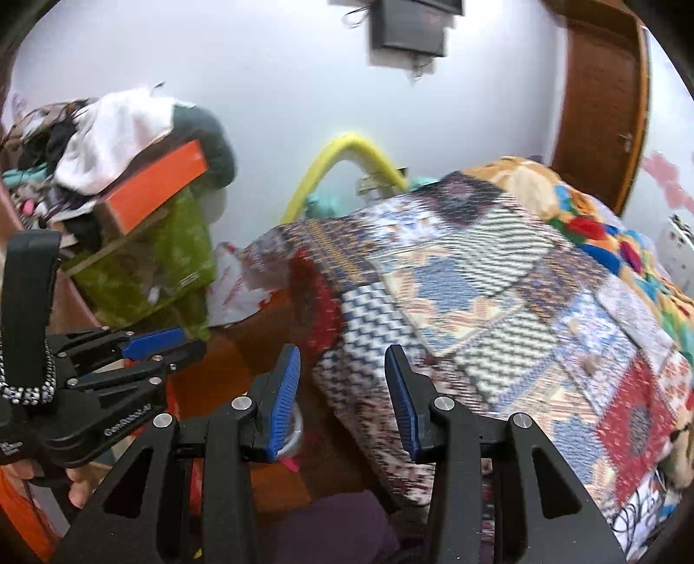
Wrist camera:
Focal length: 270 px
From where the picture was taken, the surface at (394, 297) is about forty-five centimetres away.
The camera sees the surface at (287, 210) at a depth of one hundred twenty centimetres.
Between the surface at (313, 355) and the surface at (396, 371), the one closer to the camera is the surface at (396, 371).
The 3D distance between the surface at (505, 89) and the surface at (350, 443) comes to two hundred twenty-eight centimetres.
